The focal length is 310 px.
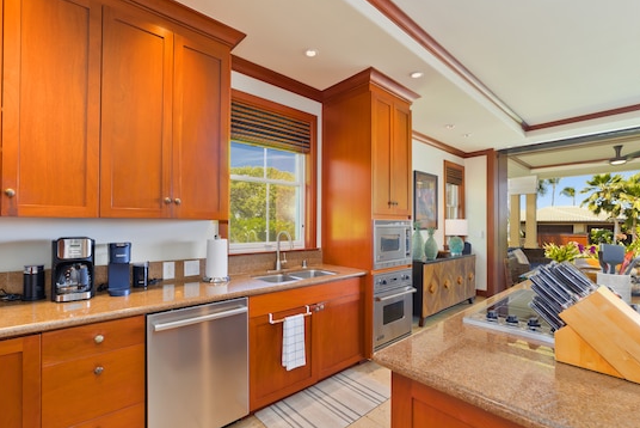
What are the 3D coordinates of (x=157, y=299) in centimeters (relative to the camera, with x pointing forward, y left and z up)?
(169, 91, -48)

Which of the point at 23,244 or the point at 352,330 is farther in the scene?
the point at 352,330

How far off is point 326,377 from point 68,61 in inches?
106

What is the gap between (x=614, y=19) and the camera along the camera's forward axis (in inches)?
93.5

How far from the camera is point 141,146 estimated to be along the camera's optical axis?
1844mm

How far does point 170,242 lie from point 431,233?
347 cm

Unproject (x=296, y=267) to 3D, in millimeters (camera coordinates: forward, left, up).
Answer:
(2943, 229, -514)

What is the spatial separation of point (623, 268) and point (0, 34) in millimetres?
3180

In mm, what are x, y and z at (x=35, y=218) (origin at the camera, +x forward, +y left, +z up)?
(1743, 1651, -26)

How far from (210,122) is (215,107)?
0.12 meters

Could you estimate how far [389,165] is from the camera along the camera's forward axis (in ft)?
9.93

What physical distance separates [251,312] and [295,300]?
14.4 inches

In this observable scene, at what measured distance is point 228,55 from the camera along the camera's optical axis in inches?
87.8

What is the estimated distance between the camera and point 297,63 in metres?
2.70

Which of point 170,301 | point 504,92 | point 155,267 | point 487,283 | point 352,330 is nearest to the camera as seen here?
point 170,301

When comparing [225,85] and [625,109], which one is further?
[625,109]

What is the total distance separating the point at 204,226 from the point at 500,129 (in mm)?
4026

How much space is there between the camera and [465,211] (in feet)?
18.5

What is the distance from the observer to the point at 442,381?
843 millimetres

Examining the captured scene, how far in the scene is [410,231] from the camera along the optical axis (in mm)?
3270

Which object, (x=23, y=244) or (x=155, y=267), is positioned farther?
(x=155, y=267)

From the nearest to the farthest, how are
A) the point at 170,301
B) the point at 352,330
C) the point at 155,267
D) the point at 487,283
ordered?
the point at 170,301
the point at 155,267
the point at 352,330
the point at 487,283

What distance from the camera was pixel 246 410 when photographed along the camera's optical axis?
1.93m
